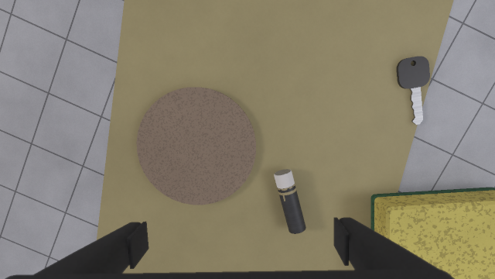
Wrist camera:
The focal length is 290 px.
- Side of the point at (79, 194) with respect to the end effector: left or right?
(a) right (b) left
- b
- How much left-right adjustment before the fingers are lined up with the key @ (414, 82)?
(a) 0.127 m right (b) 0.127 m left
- a
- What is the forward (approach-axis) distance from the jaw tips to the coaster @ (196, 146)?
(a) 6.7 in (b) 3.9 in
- b
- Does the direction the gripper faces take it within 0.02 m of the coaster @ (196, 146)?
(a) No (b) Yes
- a
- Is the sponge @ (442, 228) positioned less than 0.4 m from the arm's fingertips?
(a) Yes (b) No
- a
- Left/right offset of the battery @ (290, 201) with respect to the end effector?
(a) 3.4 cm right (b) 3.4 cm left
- a
